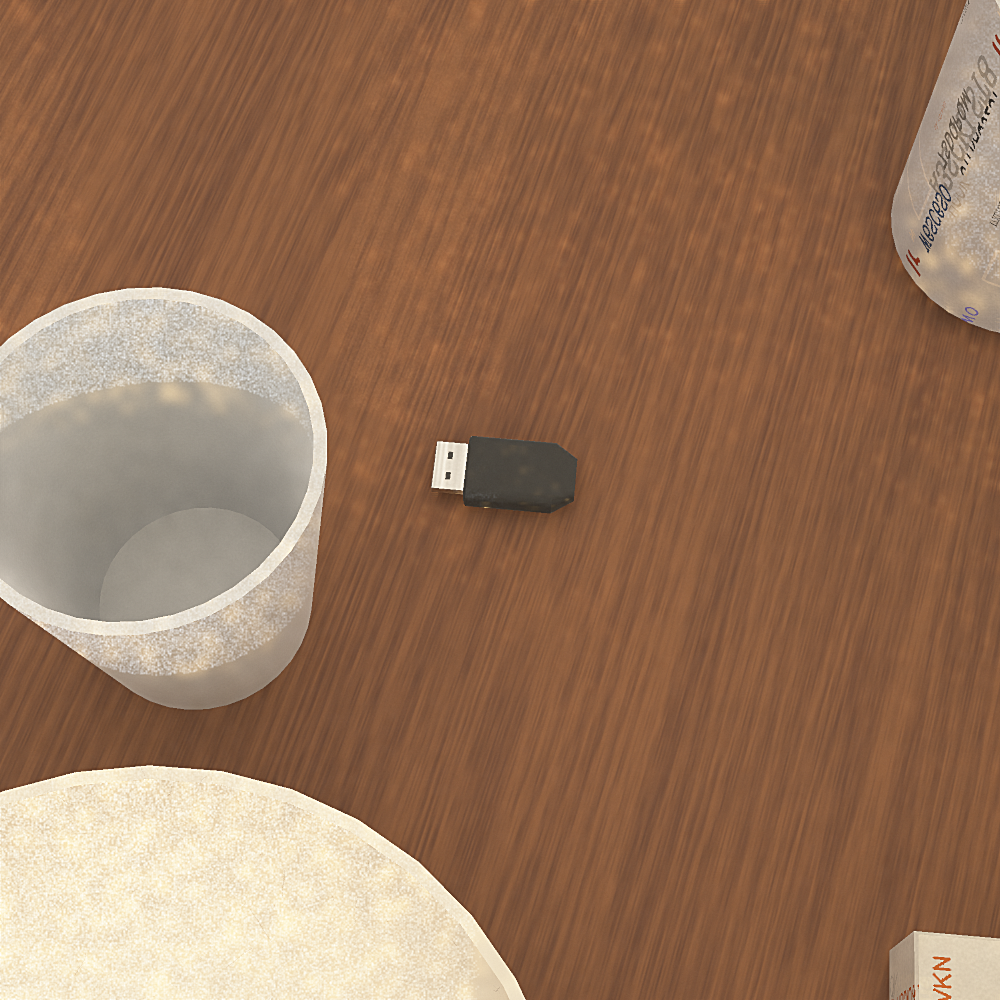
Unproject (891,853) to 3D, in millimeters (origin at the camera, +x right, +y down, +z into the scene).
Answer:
(98, 89, 427)

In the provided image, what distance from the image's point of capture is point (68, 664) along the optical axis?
0.447 m

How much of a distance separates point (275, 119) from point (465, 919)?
265 mm

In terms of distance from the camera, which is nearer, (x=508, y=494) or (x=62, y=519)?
(x=62, y=519)

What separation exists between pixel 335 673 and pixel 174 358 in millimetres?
96

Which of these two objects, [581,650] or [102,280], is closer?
[581,650]

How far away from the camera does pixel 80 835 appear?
15.29 inches

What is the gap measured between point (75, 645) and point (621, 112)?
0.246 m

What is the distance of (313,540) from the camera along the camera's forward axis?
0.386 m

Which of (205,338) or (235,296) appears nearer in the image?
(205,338)

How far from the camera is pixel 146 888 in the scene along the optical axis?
400mm

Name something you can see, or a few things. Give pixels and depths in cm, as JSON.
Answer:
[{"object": "plug", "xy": [506, 473], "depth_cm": 46.0}]

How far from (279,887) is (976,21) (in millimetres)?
263

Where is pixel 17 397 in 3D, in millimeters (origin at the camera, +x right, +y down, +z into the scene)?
(-110, -23, 389)

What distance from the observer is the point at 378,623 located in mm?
452

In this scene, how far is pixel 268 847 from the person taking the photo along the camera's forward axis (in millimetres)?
390

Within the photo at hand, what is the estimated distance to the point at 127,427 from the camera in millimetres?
424

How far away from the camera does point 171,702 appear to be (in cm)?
43.3
